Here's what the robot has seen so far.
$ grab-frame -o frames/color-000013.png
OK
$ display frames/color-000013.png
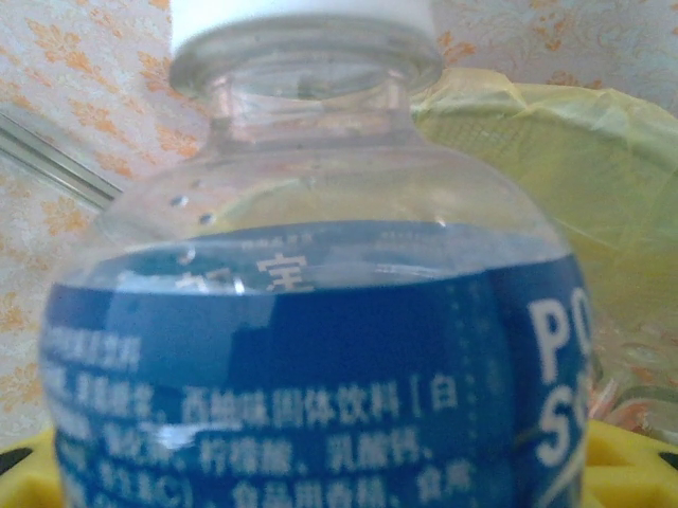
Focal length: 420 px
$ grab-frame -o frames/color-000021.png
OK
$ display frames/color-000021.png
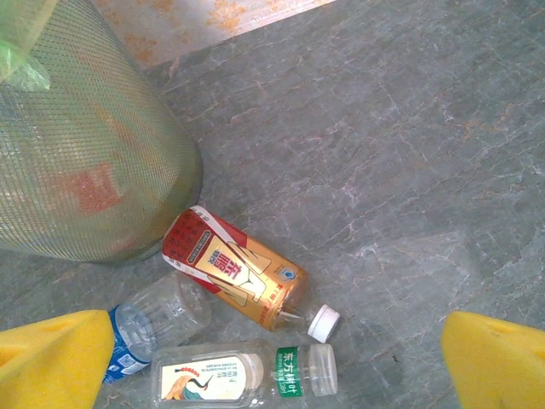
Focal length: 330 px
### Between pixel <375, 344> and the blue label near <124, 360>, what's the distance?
Roughly 0.236 meters

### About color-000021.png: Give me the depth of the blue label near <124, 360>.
Roughly 0.311 meters

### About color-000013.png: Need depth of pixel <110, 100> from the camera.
Roughly 0.396 meters

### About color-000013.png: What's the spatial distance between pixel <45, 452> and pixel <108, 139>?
Roughly 0.488 meters

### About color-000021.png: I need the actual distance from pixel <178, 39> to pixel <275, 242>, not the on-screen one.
Roughly 0.349 meters

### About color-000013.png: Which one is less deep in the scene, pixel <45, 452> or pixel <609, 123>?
Pixel <45, 452>

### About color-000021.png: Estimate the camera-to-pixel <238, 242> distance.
Roughly 0.316 meters

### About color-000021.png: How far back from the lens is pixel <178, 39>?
Roughly 0.499 meters

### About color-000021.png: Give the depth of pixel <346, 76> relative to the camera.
Roughly 0.431 meters

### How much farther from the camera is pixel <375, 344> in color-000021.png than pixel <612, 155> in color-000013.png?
0.201 meters

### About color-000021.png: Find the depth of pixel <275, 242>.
Roughly 0.372 meters

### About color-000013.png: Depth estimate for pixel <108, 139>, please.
Roughly 0.467 meters

